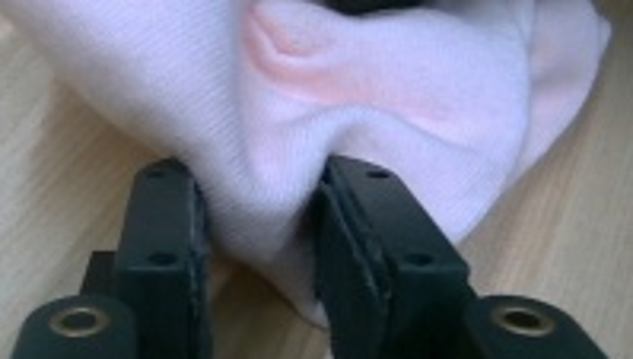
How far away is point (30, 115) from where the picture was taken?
11.7 cm

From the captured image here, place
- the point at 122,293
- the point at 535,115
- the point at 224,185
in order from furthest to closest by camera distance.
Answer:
the point at 535,115
the point at 224,185
the point at 122,293

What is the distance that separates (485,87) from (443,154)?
0.014 m

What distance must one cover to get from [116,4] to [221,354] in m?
0.054

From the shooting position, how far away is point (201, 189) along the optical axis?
88mm

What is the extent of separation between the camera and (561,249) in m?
0.135

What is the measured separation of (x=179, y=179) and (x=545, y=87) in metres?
0.078

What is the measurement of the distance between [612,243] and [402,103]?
0.057 metres

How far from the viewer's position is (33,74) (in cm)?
12.1

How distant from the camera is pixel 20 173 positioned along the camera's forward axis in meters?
0.110

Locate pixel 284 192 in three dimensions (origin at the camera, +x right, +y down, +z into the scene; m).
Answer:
(-0.004, 0.002, 0.090)

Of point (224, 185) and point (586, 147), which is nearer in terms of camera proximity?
point (224, 185)

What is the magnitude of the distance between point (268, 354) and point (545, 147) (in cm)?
7.0

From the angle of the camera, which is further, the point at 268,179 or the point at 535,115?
the point at 535,115

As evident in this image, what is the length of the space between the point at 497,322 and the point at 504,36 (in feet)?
0.215

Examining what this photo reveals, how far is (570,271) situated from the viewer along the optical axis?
13.3cm

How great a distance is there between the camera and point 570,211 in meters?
0.141

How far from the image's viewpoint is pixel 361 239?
0.078 meters

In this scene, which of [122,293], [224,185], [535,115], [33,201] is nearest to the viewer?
[122,293]

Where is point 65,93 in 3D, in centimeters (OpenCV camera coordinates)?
(-4.6, -1.6, 12.1)

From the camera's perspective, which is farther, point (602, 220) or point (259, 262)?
point (602, 220)

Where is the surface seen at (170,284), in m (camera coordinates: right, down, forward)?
(-0.014, 0.010, 0.065)

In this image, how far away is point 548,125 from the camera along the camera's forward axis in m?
0.139
